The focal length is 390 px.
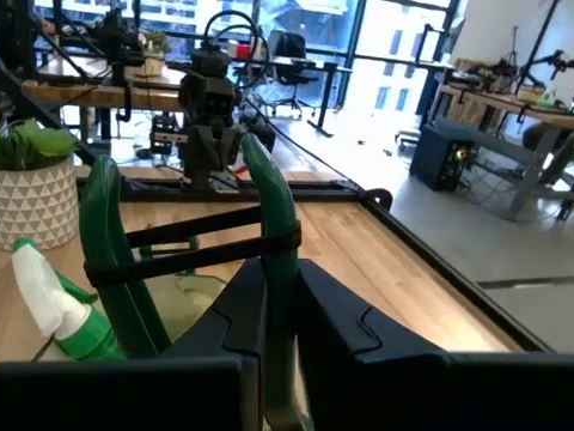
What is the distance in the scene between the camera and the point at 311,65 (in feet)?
13.565

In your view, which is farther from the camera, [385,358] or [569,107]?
[569,107]

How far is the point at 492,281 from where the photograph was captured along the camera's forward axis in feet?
7.503

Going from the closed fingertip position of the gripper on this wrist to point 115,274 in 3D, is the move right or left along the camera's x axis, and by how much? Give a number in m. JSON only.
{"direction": "left", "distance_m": 0.042}

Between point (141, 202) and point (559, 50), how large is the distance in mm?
4175

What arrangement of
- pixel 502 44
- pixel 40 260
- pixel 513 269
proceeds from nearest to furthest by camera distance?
pixel 40 260, pixel 513 269, pixel 502 44

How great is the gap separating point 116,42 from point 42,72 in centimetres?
37.4

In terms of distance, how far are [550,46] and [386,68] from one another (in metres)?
1.658

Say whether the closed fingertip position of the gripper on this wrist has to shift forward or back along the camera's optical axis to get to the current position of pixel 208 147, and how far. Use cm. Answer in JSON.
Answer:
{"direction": "forward", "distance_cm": 43.3}

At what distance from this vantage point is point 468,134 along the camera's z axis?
3331mm

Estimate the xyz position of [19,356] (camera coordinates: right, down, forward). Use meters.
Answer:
(-0.274, 0.144, 0.373)

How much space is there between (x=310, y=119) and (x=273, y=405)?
4.791 meters

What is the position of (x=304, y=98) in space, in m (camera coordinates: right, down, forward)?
(0.193, -1.371, 4.624)

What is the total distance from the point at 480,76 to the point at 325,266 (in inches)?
148.75

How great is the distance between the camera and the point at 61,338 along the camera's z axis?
0.227 meters

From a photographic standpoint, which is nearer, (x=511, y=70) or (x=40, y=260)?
(x=40, y=260)

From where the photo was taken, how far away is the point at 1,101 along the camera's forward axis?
0.547 meters

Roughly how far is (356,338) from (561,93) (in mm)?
4054

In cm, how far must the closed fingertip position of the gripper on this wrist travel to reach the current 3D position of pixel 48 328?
18.4

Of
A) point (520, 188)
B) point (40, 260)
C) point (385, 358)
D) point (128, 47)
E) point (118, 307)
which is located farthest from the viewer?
point (520, 188)

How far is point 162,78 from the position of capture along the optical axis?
5.573ft

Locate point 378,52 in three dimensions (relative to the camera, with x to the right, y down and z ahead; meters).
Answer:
(1.085, -1.959, 4.784)

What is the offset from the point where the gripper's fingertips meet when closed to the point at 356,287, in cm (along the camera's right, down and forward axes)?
(10.3, 9.0, 48.6)

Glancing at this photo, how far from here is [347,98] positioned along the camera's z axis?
4976mm

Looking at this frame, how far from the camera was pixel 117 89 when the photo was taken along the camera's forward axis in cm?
145.9

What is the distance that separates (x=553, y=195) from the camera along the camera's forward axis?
3212 millimetres

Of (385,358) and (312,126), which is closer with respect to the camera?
(385,358)
